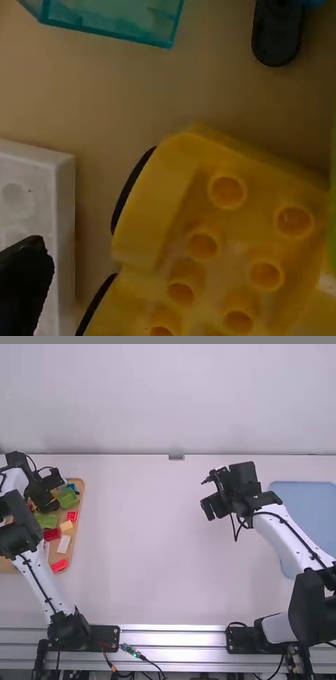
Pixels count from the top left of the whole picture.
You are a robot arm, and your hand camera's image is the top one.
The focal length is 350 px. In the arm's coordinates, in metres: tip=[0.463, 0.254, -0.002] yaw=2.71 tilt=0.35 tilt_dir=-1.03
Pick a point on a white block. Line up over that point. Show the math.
White block: pixel (21, 226)
Where the gripper would land: (215, 257)
Offset right in the picture ≈ -0.064 m
Offset up in the picture ≈ 0.001 m
Picture right, in the arm's axes = (cos(yaw), sin(yaw)) = (cos(2.71), sin(2.71)) = (-0.908, 0.418)
Picture up, in the arm's axes = (-sin(yaw), cos(yaw)) = (-0.418, -0.908)
Move = offset right × picture right + offset up × picture up = -0.064 × (-0.908, 0.418) + 0.001 × (-0.418, -0.908) = (0.058, -0.028) m
New position = tip + move = (0.463, 0.254) + (0.058, -0.028) = (0.521, 0.226) m
Length of the move = √(0.058² + (-0.028)²) = 0.064 m
Lined up before the move (within 0.02 m)? 0.064 ≥ 0.02, so no
